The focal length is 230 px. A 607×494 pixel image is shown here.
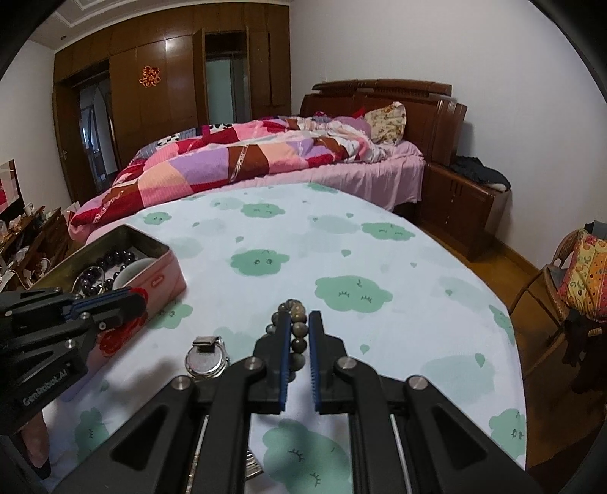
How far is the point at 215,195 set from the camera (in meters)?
0.406

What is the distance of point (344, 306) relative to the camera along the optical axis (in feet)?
0.648

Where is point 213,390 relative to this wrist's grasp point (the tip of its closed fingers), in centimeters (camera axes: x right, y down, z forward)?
(-3.0, 0.9, -6.1)

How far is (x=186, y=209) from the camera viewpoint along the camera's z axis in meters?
0.368

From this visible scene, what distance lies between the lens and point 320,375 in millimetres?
75

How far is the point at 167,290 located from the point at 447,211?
151.7 cm

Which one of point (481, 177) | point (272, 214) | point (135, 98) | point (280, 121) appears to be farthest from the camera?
point (135, 98)

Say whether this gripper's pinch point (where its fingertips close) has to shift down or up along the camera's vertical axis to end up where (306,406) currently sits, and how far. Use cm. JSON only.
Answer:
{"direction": "down", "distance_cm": 6.0}

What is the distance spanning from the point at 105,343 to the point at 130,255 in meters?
0.183

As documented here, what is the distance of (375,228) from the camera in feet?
0.953

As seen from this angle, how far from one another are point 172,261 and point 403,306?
0.723ft

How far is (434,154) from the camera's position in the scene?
125.4 centimetres

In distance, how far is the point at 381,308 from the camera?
0.191 meters

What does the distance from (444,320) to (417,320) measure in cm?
2.6

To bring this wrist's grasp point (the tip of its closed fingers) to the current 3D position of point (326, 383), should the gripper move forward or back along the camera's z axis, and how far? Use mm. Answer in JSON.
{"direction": "back", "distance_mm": 57}

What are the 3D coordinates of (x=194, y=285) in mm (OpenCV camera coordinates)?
(-108, 27, 230)

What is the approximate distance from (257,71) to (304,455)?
3684 millimetres

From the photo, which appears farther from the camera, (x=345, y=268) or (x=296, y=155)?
(x=296, y=155)

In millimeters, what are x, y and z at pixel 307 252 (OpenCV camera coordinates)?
(12, -8, 262)

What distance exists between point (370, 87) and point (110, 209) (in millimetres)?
2158

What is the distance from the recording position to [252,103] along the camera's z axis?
2.721 m

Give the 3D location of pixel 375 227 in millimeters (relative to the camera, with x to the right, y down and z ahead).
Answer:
(105, -42, 292)

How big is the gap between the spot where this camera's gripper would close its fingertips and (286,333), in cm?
3.0

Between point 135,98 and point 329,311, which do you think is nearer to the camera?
point 329,311

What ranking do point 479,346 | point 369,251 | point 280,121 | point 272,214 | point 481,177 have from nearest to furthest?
point 479,346 → point 369,251 → point 272,214 → point 481,177 → point 280,121

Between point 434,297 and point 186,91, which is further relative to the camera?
point 186,91

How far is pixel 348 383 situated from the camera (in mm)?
72
